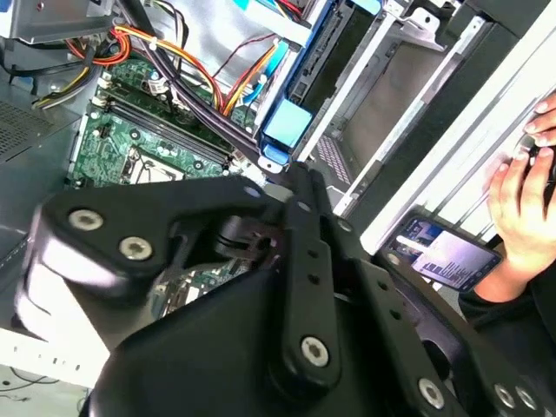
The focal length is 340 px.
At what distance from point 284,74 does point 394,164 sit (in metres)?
0.092

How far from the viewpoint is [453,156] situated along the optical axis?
408 mm

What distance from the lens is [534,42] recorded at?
13.58 inches

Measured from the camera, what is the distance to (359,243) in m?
0.121

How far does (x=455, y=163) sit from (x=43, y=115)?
454mm

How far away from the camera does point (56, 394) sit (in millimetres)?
1873

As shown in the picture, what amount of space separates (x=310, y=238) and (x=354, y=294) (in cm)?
2.0

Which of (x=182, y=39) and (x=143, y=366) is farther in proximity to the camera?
(x=182, y=39)

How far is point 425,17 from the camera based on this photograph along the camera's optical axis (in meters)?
0.193

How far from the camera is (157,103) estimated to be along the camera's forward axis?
34.0 centimetres

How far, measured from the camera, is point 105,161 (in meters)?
0.388

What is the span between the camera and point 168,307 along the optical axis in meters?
0.412

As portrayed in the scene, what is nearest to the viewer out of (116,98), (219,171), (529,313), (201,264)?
(201,264)

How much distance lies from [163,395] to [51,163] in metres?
0.372

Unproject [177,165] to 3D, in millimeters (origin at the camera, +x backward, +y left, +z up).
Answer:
(-390, 113, 47)

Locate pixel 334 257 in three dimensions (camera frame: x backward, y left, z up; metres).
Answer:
(-0.112, -0.019, -0.017)

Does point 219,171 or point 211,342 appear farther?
point 219,171

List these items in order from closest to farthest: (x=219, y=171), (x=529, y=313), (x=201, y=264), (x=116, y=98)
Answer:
1. (x=201, y=264)
2. (x=116, y=98)
3. (x=219, y=171)
4. (x=529, y=313)

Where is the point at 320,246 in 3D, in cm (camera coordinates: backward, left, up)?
(-9.9, -1.2, -1.1)

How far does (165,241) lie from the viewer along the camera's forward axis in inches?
3.02

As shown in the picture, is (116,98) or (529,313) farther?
(529,313)

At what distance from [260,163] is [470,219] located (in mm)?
346

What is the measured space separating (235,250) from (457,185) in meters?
0.398
